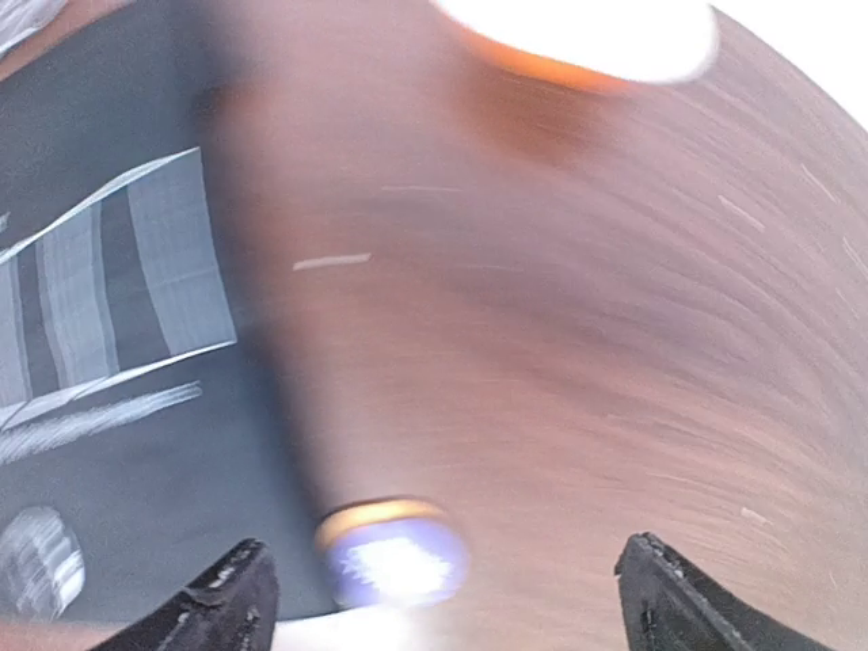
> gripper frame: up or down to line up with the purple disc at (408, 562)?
down
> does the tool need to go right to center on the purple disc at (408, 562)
no
